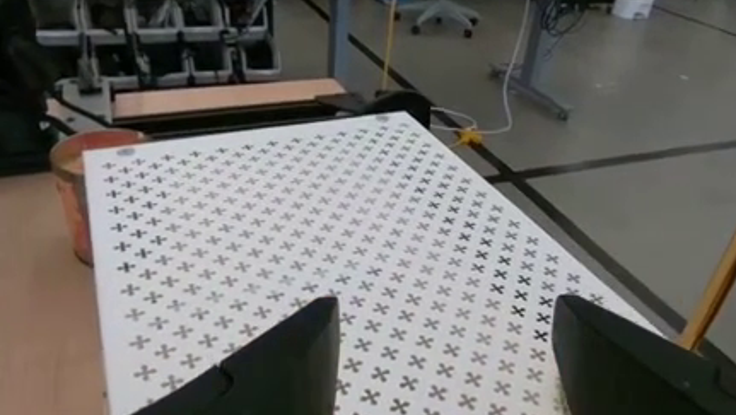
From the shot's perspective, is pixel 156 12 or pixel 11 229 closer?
pixel 11 229

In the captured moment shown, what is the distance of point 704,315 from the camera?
6.60 inches

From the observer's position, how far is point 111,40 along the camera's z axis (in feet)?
6.497

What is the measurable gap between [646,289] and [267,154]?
5.856 ft

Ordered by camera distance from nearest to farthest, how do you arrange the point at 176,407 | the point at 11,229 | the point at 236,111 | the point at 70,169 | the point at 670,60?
the point at 176,407, the point at 70,169, the point at 11,229, the point at 236,111, the point at 670,60

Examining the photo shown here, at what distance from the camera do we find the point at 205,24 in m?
2.103

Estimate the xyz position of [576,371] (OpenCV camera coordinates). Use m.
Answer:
(0.036, 0.028, 0.091)

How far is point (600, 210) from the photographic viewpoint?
216.1cm

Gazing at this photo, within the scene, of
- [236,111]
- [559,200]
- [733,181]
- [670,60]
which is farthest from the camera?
[670,60]

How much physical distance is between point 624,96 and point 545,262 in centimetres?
334.0

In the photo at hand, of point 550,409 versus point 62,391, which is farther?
point 62,391

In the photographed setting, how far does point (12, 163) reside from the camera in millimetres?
546

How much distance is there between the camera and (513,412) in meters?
0.195

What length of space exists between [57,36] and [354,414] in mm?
2120

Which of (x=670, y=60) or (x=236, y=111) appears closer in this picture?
(x=236, y=111)

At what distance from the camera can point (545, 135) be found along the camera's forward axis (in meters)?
2.681

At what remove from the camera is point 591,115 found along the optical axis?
9.637 feet

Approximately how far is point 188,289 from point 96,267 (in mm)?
44

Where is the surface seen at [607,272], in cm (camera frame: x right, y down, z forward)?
(82.2, 22.3, 184.5)

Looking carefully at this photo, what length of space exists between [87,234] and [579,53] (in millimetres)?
3912

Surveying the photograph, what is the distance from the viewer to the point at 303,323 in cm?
9.0

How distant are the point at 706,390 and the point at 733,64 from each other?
187.33 inches

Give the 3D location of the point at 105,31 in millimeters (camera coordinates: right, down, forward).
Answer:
(-916, -613, 1966)
